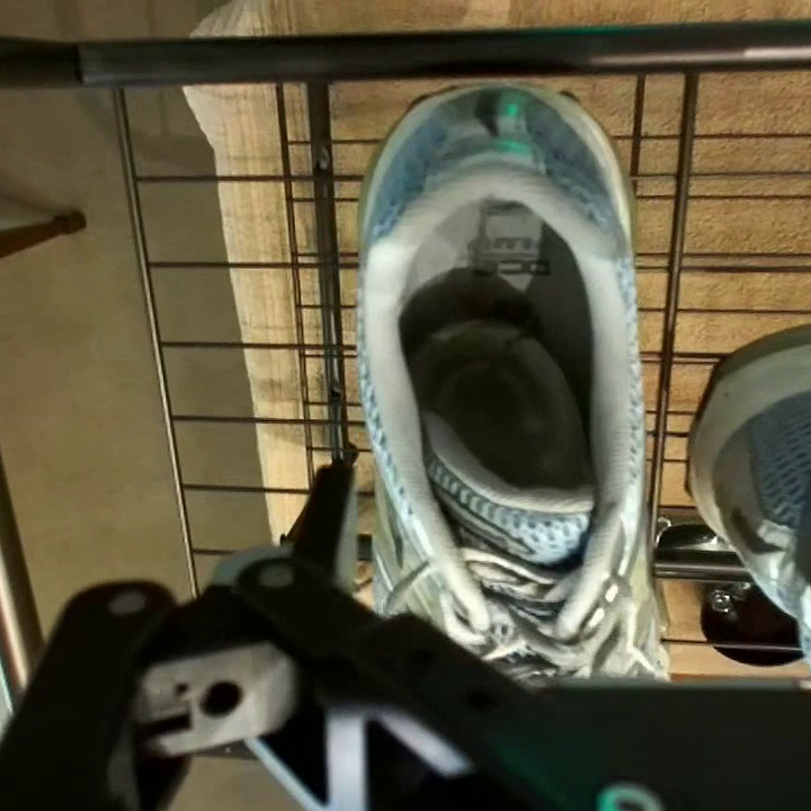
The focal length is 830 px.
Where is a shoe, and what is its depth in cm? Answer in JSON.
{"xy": [499, 384], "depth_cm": 25.3}
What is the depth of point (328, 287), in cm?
60.0
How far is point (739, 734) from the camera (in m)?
0.088
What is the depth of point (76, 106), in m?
1.343
